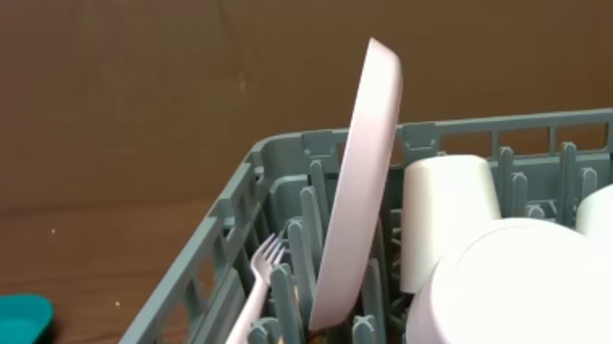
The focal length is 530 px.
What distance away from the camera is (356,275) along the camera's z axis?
267mm

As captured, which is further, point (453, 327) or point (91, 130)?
point (91, 130)

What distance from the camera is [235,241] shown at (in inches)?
15.34

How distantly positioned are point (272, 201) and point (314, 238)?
109mm

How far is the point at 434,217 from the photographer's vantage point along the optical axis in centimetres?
31.3

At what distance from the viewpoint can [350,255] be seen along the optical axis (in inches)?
10.22

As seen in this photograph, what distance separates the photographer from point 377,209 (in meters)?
0.259

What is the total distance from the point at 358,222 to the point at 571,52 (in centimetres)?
43.5

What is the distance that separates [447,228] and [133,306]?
0.291 metres

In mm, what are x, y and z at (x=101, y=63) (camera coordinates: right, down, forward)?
(-224, -119, 620)

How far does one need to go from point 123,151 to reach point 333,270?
1.519ft

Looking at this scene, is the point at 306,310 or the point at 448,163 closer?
the point at 448,163

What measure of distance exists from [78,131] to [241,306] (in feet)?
1.266

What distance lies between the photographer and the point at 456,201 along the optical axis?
1.025ft

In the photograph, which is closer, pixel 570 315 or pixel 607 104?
pixel 570 315

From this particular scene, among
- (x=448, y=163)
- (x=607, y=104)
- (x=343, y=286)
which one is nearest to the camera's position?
(x=343, y=286)

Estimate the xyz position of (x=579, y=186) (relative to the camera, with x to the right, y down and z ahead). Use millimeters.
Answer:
(249, 13, 450)

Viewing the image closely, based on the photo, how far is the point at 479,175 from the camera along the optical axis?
12.67 inches

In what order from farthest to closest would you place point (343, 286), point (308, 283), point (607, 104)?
point (607, 104), point (308, 283), point (343, 286)

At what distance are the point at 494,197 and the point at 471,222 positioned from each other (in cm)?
2.9

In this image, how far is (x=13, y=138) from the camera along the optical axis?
0.670m

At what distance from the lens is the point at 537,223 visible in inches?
10.42

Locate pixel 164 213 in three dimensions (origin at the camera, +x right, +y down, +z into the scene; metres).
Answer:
(-0.163, 0.050, 0.638)
